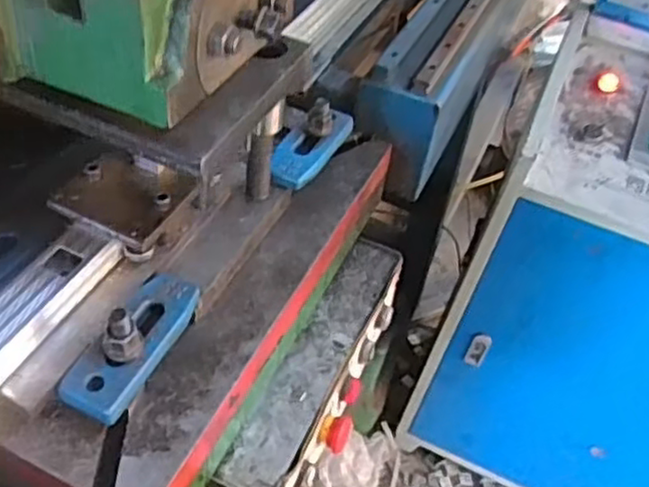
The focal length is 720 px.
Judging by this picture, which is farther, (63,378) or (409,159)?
(409,159)

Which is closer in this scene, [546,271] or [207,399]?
[207,399]

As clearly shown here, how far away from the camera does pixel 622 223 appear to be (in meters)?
0.959

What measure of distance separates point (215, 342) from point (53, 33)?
288 millimetres

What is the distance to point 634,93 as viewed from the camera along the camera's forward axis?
1.058m

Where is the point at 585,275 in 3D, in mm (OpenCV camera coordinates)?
(372, 45, 1061)

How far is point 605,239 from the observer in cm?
99.3

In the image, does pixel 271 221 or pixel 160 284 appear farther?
pixel 271 221

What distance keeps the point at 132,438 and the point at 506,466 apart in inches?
40.47

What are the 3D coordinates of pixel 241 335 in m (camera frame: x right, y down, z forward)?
(-0.074, 0.081, 0.636)

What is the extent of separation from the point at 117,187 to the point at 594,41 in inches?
31.05

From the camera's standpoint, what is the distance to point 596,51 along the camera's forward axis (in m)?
1.086

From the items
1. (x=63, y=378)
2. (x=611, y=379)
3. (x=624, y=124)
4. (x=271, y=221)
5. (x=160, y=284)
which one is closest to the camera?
(x=63, y=378)

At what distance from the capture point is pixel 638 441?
48.47 inches

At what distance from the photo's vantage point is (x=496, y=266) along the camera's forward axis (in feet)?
3.590

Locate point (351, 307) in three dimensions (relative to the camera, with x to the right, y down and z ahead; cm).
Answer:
(3.0, 7.1, 79.9)

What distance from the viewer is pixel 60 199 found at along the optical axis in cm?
61.6

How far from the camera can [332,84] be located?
878mm

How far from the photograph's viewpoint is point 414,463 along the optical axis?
1470 mm

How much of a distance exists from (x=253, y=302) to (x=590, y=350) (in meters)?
0.701

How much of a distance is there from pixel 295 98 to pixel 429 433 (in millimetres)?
813

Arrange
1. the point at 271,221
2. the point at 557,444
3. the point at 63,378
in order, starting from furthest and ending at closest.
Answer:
the point at 557,444 > the point at 271,221 > the point at 63,378

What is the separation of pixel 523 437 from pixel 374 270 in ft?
2.144
